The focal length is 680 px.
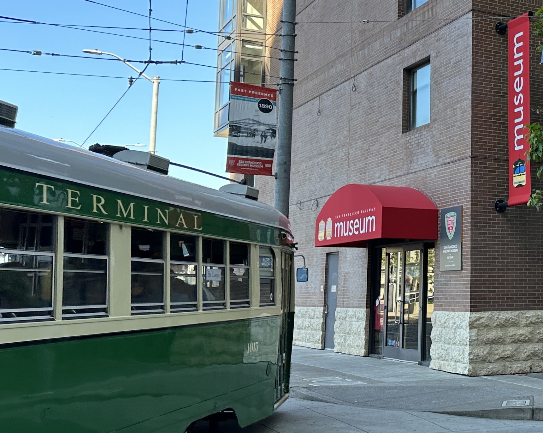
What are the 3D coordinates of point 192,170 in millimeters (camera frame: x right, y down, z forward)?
(-825, -487, 7141)

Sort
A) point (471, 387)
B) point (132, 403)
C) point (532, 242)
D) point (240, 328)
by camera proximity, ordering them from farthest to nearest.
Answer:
point (532, 242) → point (471, 387) → point (240, 328) → point (132, 403)

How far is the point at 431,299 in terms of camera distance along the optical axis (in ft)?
44.9

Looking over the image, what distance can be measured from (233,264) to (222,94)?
1710 cm

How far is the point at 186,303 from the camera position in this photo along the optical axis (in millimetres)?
5855

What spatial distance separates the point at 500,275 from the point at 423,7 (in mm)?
5927

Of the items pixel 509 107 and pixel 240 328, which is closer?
pixel 240 328

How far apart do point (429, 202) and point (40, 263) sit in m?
10.3

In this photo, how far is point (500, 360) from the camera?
40.5ft

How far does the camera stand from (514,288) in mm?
12672

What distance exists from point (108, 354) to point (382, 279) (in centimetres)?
1154

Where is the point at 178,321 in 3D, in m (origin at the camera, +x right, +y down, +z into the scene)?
(-0.77, 0.87, 5.65)

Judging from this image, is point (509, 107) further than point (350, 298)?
No

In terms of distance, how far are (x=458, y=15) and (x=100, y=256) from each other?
34.8 feet

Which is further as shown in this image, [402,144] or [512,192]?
[402,144]

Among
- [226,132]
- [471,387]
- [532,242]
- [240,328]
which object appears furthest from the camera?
[226,132]

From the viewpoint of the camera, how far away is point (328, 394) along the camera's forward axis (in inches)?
411

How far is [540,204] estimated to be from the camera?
10805 millimetres

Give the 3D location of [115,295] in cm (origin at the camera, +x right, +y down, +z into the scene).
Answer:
(-111, 57, 486)

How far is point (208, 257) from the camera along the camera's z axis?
247 inches

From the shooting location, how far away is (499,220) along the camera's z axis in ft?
41.4

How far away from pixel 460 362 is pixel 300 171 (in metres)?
8.76

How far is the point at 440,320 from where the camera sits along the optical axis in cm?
1299
